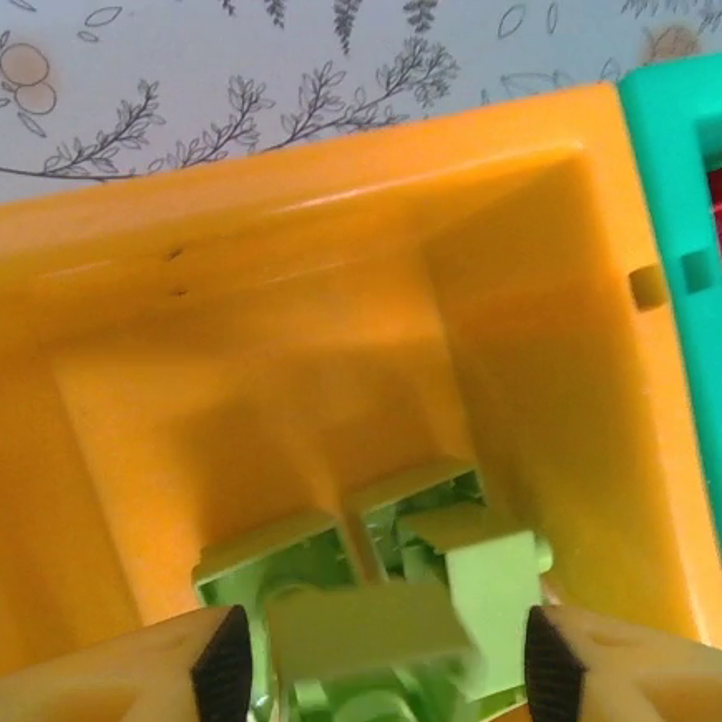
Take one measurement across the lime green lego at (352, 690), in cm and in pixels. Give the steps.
True size ≈ 2.9 cm
Endpoints: (280, 696), (467, 682)
Apparent size = √((467 − 280)² + (696 − 682)²) = 188 px
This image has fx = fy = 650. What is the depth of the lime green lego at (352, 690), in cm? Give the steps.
Distance from the camera = focal length × true size / apparent size = 650 × 2.9 / 188 = 10.0 cm
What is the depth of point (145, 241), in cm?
8.8
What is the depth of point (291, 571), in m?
0.142
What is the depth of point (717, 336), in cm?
11.1
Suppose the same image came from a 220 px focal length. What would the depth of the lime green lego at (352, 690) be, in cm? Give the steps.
Distance from the camera = focal length × true size / apparent size = 220 × 2.9 / 188 = 3.4 cm
